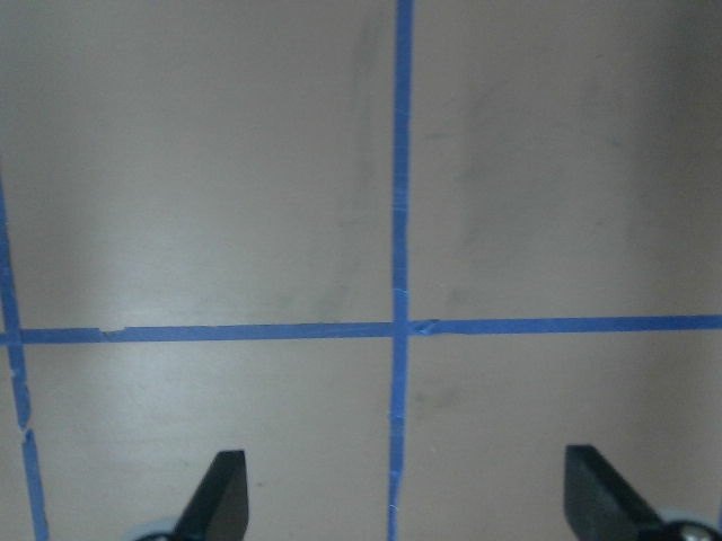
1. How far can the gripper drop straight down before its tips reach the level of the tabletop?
~0.174 m
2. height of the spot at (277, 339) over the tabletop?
~0.000 m
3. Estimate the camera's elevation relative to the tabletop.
~0.319 m
